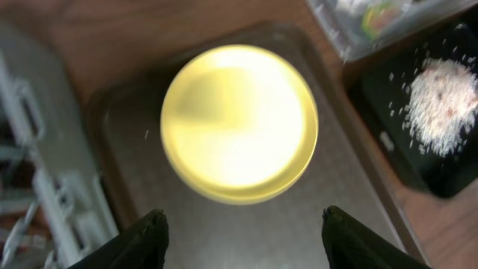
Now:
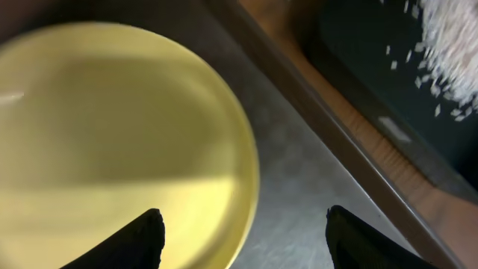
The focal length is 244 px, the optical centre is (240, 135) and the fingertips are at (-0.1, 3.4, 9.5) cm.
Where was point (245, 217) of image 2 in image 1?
[297, 172]
